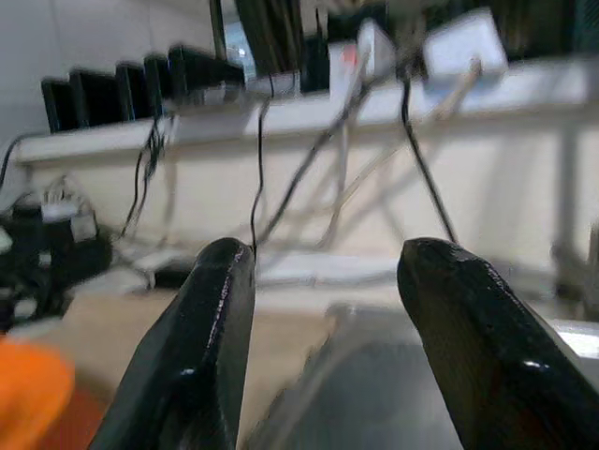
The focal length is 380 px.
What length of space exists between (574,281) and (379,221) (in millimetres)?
211

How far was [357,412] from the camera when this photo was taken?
0.344 meters

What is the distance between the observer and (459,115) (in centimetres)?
39.6

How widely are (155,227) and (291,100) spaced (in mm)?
317

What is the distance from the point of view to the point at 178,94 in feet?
1.901

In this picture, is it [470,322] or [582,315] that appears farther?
[582,315]

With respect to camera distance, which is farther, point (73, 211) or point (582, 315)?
point (73, 211)

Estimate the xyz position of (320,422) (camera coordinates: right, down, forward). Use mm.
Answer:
(16, 162, 301)

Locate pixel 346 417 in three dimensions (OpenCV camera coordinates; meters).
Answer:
(0.041, 0.175, 0.333)

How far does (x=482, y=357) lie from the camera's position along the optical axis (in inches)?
2.42

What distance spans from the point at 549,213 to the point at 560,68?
0.145m

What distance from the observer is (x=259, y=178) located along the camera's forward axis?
0.513 m

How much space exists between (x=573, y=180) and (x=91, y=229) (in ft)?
2.191

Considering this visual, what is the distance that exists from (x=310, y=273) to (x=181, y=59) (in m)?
0.372

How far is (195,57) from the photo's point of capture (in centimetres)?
58.1

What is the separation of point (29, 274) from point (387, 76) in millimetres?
541

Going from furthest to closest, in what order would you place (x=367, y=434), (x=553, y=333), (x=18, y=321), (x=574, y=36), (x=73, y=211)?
1. (x=73, y=211)
2. (x=18, y=321)
3. (x=574, y=36)
4. (x=367, y=434)
5. (x=553, y=333)

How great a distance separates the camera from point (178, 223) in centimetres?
59.3

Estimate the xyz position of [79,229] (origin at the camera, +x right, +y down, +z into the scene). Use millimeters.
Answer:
(-356, 13, 600)

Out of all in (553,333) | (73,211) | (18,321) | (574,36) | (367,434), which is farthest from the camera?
(73,211)

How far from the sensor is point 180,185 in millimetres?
576

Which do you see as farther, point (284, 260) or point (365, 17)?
point (284, 260)

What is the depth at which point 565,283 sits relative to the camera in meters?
0.388
